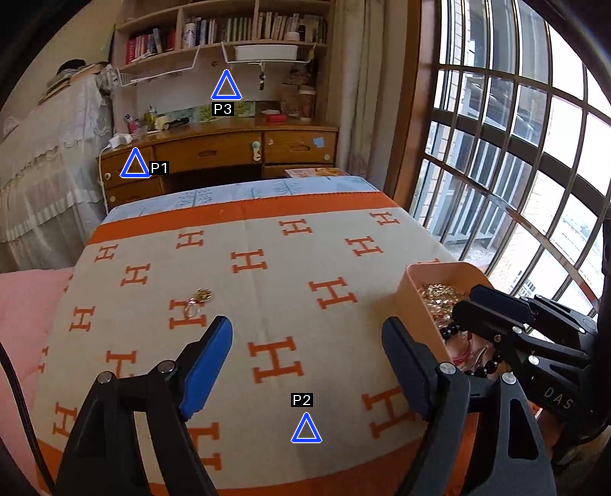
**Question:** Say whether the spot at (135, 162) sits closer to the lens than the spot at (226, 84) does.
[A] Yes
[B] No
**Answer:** A

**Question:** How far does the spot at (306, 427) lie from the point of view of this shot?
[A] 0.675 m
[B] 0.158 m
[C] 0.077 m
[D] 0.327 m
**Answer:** B

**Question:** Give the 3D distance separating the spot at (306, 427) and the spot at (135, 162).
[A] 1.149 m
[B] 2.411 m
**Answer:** A

